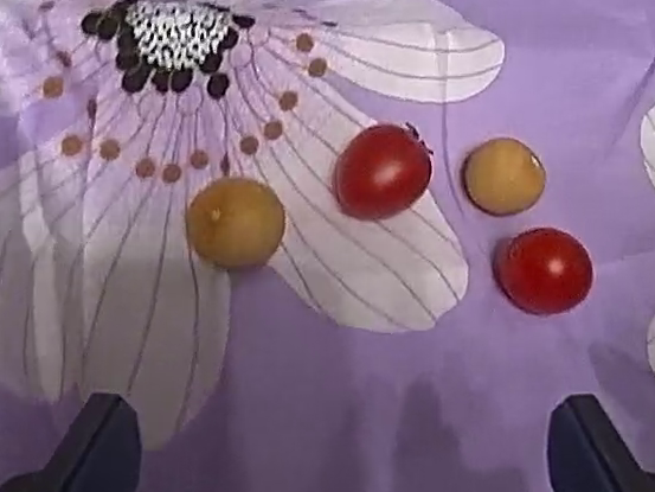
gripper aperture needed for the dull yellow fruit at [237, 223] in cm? 2.7
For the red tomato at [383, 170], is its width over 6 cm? Nope
